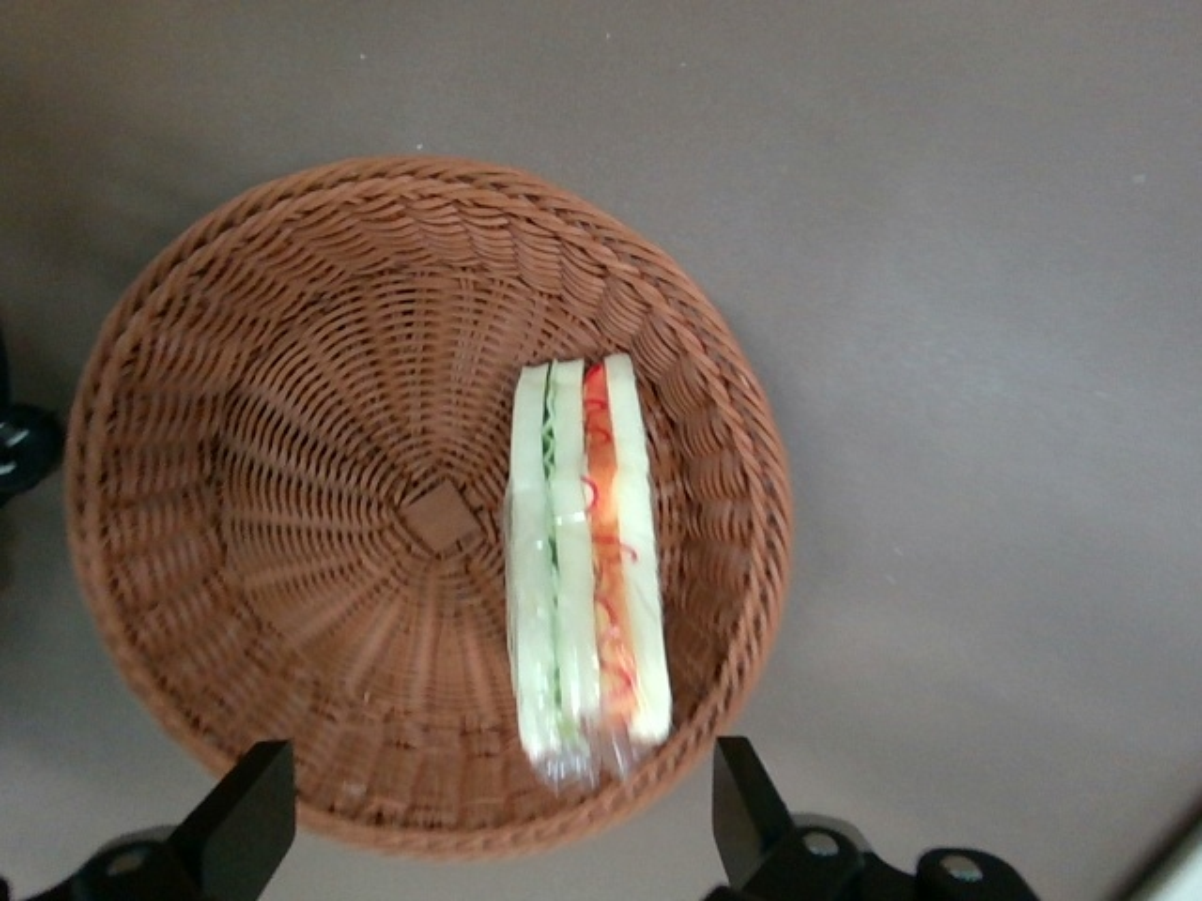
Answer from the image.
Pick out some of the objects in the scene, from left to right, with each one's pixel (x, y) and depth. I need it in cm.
brown wicker basket: [286, 453], 32.3 cm
packaged sandwich: [590, 676], 23.0 cm

